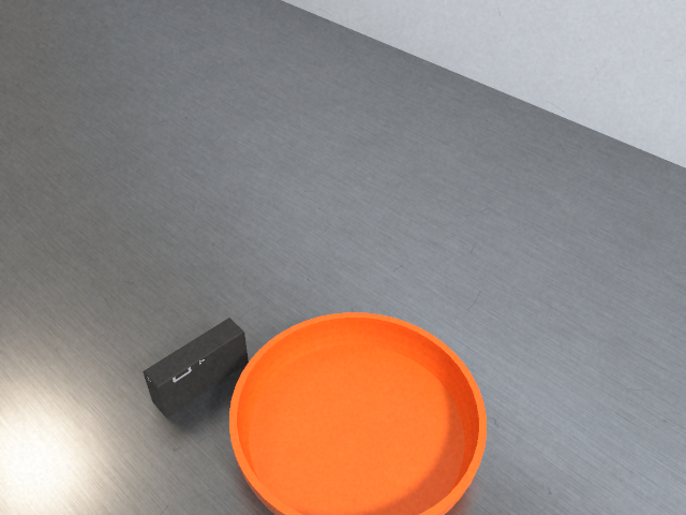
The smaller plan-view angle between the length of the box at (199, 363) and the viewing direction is 46°.
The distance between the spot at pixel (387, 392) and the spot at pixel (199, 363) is 109 mm.
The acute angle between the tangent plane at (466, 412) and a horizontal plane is 73°.
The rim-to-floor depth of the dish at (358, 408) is 21 mm.
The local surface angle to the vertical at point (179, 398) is 0°.
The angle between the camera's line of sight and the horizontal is 43°.
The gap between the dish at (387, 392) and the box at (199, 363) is 12 mm.
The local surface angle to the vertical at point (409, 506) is 90°.
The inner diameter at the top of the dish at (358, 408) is 129 mm.
